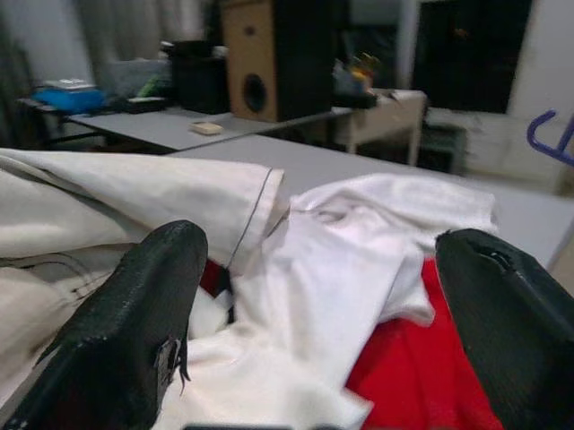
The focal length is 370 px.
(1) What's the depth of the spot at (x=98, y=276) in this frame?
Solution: 24.4 cm
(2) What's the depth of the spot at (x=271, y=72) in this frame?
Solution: 95.5 cm
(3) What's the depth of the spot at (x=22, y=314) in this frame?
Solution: 19.8 cm
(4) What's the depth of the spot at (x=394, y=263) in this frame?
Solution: 27.3 cm
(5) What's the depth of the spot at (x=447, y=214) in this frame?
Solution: 43.7 cm
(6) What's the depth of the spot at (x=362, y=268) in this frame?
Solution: 27.1 cm
